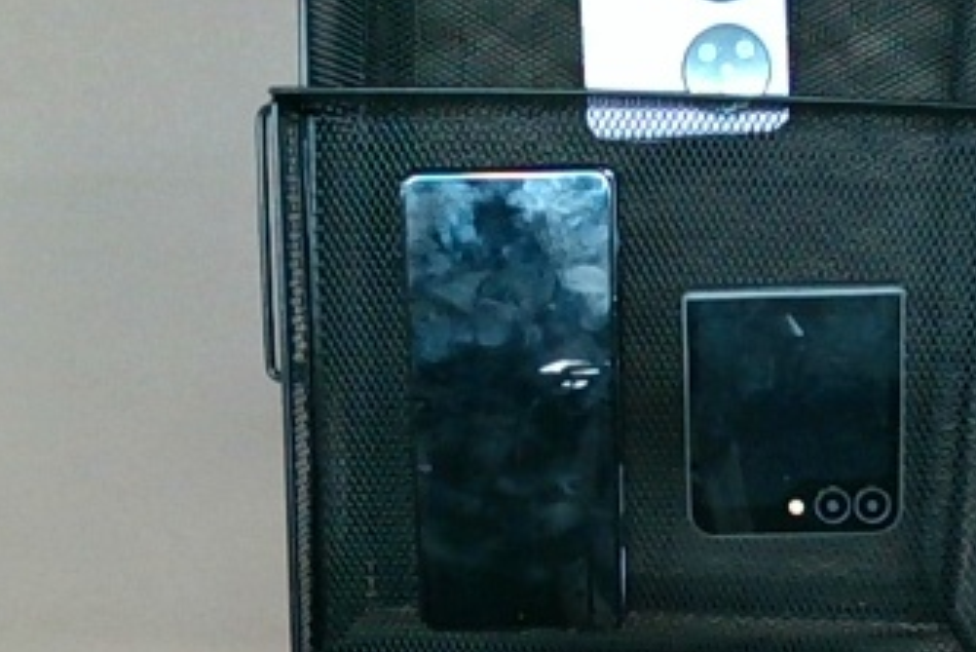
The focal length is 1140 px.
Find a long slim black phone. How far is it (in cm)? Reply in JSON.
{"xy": [509, 255], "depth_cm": 39.3}
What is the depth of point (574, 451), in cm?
40.5
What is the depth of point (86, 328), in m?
0.517
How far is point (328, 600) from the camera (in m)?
0.401
